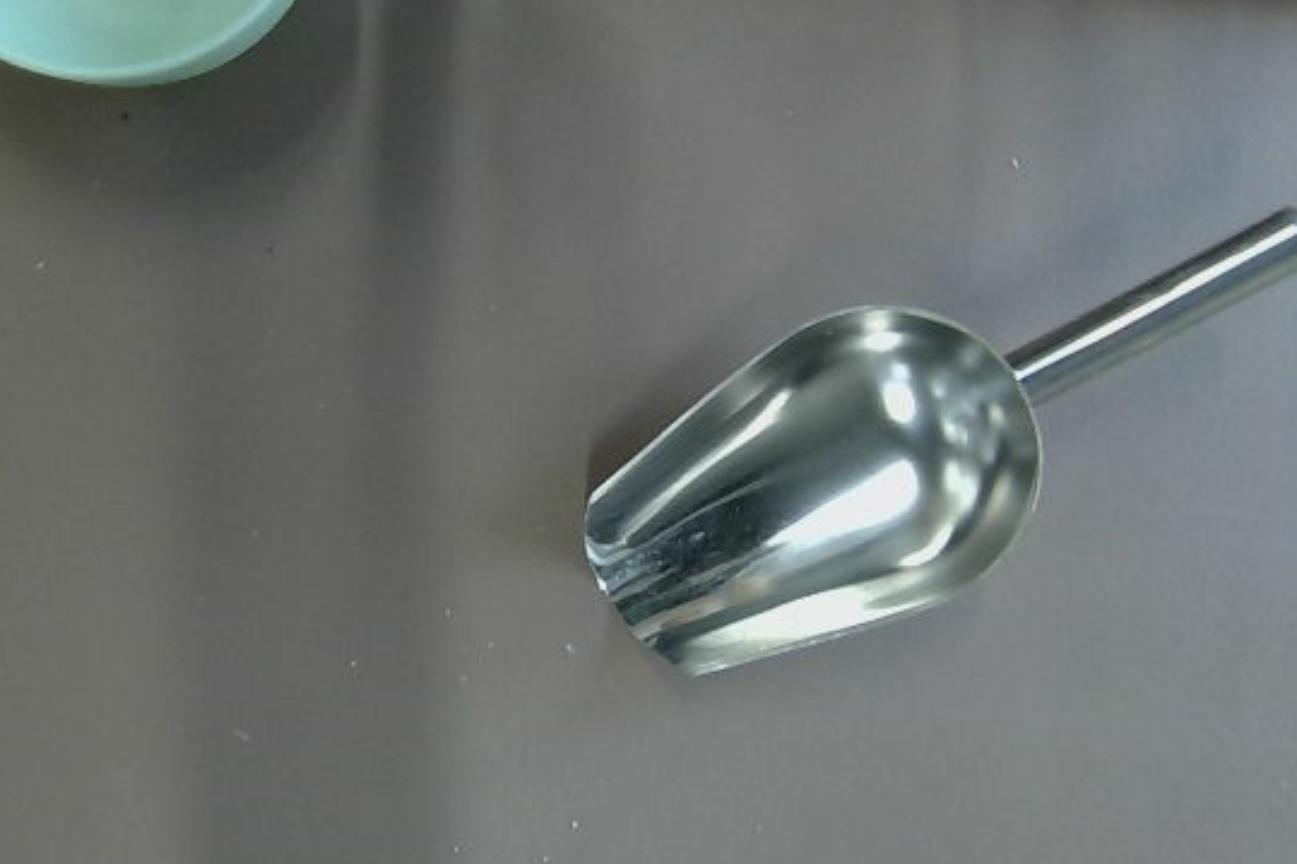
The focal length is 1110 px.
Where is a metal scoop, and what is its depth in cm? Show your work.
Position in the image: (855, 475)
Opposite edges: (892, 308), (1026, 510)
Size in pixels = √((1026 - 892)² + (510 - 308)²) = 242 px
Physical size ≈ 7.5 cm
Depth = focal length · physical size / size in pixels = 1110 · 7.5 / 242 = 34.4 cm
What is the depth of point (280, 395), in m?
0.380
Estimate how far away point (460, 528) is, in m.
0.384
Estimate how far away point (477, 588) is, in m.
0.385
